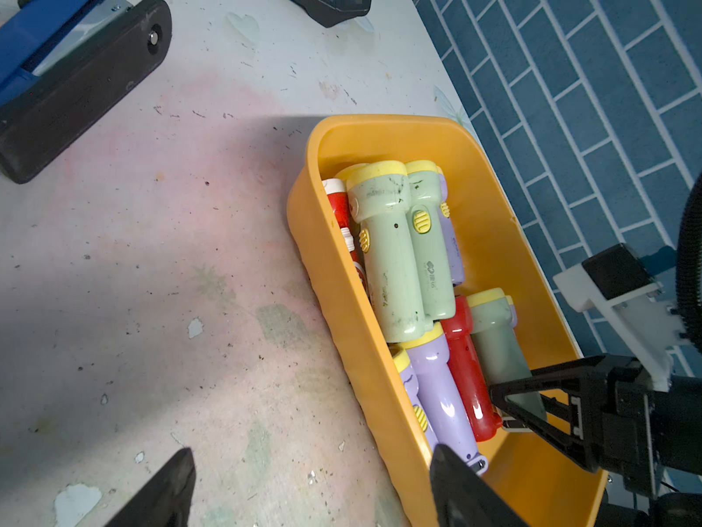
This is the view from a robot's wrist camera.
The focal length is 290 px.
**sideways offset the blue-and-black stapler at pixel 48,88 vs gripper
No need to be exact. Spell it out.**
Fourteen centimetres to the left.

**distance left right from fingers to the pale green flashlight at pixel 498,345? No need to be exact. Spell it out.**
Seventeen centimetres to the right.

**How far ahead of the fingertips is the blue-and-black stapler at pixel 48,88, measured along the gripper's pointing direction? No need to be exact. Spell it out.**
Twelve centimetres.

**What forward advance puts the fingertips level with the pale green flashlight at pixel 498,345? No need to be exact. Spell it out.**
Sixteen centimetres.

